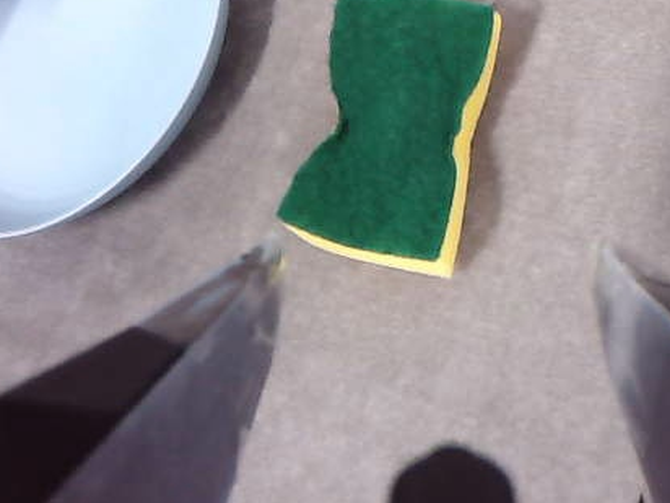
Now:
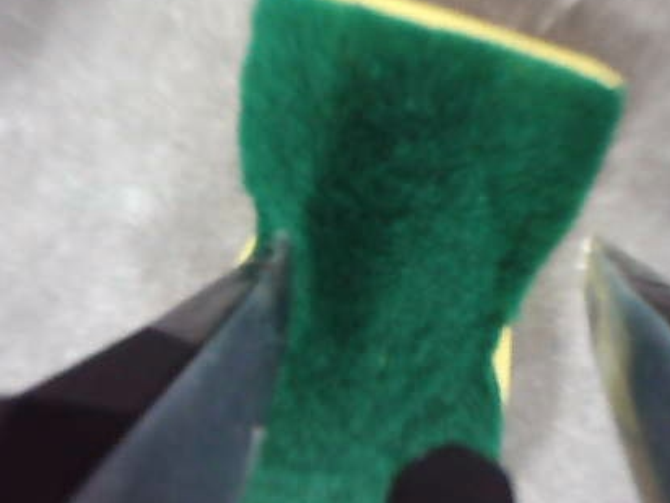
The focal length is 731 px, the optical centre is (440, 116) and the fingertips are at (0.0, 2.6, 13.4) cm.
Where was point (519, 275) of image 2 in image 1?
[457, 100]
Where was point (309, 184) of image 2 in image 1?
[358, 71]
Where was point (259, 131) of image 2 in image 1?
[337, 57]
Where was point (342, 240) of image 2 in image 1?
[373, 89]
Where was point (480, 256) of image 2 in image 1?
[437, 90]
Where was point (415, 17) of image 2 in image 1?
out of view
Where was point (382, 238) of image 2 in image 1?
[390, 84]
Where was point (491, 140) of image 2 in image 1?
[437, 36]
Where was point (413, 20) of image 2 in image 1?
out of view
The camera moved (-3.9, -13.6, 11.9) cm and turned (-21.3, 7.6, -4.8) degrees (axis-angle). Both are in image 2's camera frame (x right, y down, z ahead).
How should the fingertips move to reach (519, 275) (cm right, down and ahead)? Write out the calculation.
Same point in image 1: (457, 100)
Lens distortion: small
With the camera's turn undone = (457, 100) rotated by (21.3, -7.6, 4.8) degrees = (370, -191)
Disparity in y = -191 − 275 = -466 px
Pixels from centre = -191 − 116 = -307 px
Depth = (focal length × move down − pixels from centre × move ahead) / disparity = (731 × (-13.6) − (-307) × 11.9) / (-466) = (-9941.6 − (-3653.3)) / (-466) = -6288.3 / (-466) = 13.5 cm
Right of the camera = (x − centre x) × depth / focal length = (519 − 440) × 13.5 / 731 = 1.5 cm
Down from the camera = (y − centre y) × depth / focal length = (275 − 116) × 13.5 / 731 = 2.9 cm
From the fingertips = (right, down, depth) − fingertips = (1.5, 2.9, 13.5) − (0.0, 2.6, 13.4) = (1.5, 0.3, 0.1) cm
Would the fingertips close on that exact spot? yes
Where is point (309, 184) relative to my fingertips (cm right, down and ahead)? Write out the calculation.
Same point in image 1: (358, 71)
Lens distortion: small
With the camera's turn undone = (358, 71) rotated by (21.3, -7.6, 4.8) degrees = (260, -240)
Disparity in y = -240 − 184 = -424 px
Pixels from centre = -240 − 116 = -356 px
Depth = (focal length × move down − pixels from centre × move ahead) / disparity = (731 × (-13.6) − (-356) × 11.9) / (-424) = (-9941.6 − (-4236.4)) / (-424) = -5705.2 / (-424) = 13.5 cm
Right of the camera = (x − centre x) × depth / focal length = (309 − 440) × 13.5 / 731 = -2.4 cm
Down from the camera = (y − centre y) × depth / focal length = (184 − 116) × 13.5 / 731 = 1.3 cm
From the fingertips = (right, down, depth) − fingertips = (-2.4, 1.3, 13.5) − (0.0, 2.6, 13.4) = (-2.4, -1.3, 0.1) cm
Would the fingertips close on that exact spot? maybe
